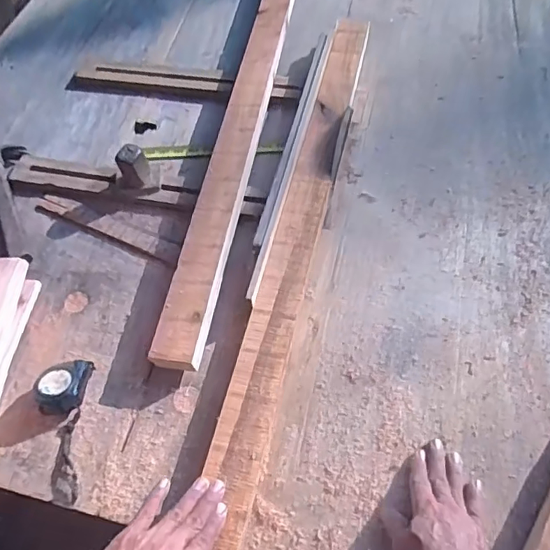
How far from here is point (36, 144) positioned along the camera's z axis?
37.00 inches

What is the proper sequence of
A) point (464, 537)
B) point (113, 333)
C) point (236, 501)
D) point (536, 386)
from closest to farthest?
point (464, 537) < point (236, 501) < point (536, 386) < point (113, 333)

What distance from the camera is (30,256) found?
0.789 m

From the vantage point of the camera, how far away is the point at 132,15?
1166mm

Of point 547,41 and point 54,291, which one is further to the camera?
point 547,41

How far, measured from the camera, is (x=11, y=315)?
69.8 centimetres

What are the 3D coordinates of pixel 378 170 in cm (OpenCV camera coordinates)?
(17.0, -17.1, 84.5)

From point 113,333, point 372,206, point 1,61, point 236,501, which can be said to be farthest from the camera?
point 1,61

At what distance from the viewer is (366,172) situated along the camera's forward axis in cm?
84.4

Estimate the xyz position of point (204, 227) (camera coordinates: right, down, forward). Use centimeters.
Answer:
(-10.1, -6.8, 74.3)

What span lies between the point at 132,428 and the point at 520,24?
1051 millimetres

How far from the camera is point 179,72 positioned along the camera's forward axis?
1.039 m

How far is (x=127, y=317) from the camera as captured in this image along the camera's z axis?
726mm

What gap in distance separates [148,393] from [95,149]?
0.485 m

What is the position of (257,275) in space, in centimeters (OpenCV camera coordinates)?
(-2.4, 0.0, 69.3)

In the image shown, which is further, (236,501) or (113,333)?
(113,333)

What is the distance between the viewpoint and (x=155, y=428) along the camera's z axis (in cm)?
63.5

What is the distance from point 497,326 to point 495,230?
161 mm

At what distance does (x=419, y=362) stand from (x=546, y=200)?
0.344 m

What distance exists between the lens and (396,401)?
2.066 feet

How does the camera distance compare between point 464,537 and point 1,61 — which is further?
point 1,61

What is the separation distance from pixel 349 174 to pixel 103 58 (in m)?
0.609

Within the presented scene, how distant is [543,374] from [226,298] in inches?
16.43
